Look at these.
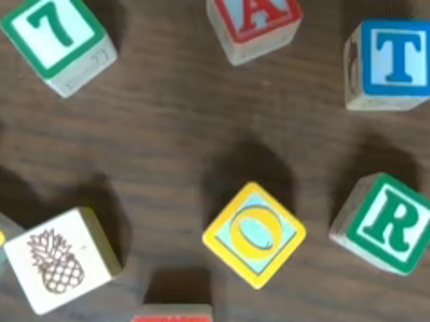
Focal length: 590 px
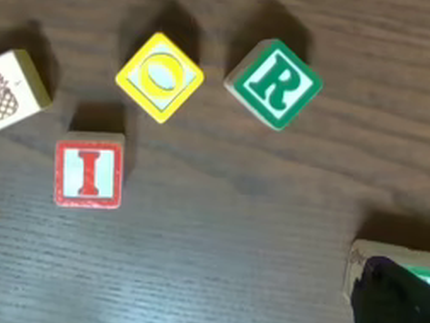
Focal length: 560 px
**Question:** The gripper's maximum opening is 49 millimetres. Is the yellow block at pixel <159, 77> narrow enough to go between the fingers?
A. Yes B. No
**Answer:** A. Yes

